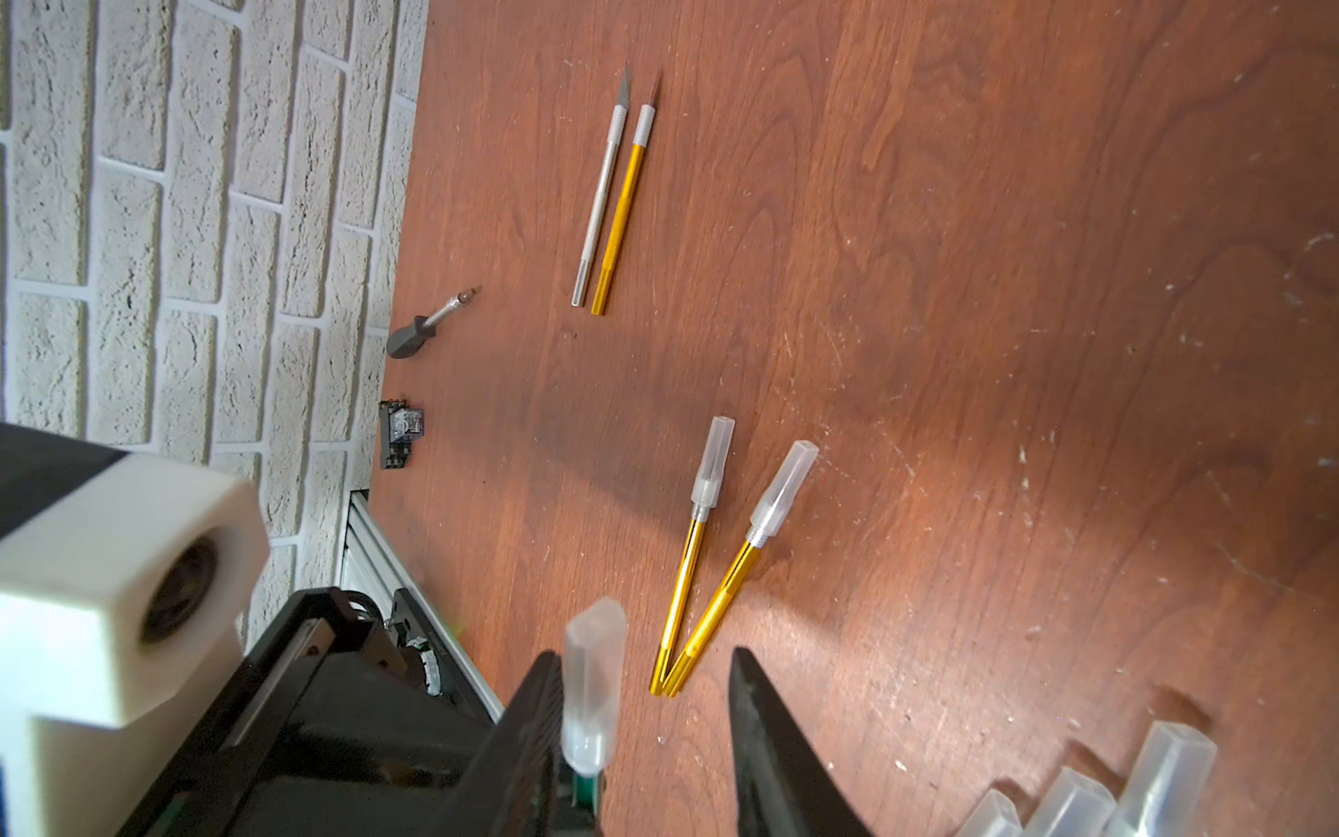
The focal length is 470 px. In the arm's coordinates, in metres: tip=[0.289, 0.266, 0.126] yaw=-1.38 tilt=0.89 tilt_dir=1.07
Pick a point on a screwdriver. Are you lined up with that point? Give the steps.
Screwdriver: at (427, 327)
Where the gripper would land if it went straight down: (649, 678)
Gap right in the picture ~ -0.409 m
Gap up in the picture ~ 0.147 m
Picture right, in the arm's axes = (cos(yaw), sin(yaw)) = (cos(-1.38), sin(-1.38)) = (0.190, -0.982)
Picture up, in the arm's axes = (-sin(yaw), cos(yaw)) = (0.982, 0.190)
Move = gap right * picture right + gap up * picture up = -0.409 * (0.190, -0.982) + 0.147 * (0.982, 0.190) = (0.067, 0.430) m
New position = tip + move = (0.289, 0.266) + (0.067, 0.430) = (0.356, 0.696) m
Distance to move = sqrt(0.067**2 + 0.430**2) = 0.435 m
Lined up (within 0.02 m)? 0.435 >= 0.02, so no
